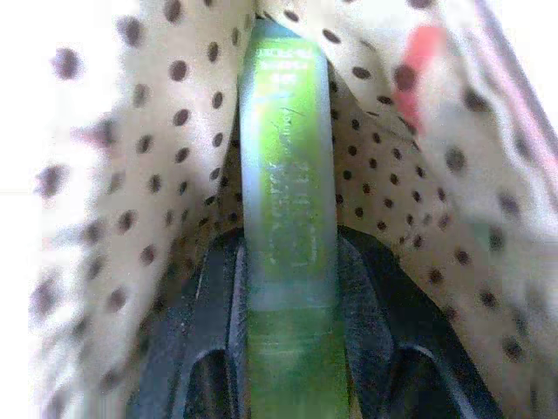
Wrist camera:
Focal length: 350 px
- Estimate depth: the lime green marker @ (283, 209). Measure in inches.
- 3.2 inches
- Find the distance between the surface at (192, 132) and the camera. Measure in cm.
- 8.0 centimeters
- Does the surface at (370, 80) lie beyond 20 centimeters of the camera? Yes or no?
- No
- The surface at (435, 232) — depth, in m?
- 0.088 meters
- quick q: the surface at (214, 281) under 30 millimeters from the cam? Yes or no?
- No
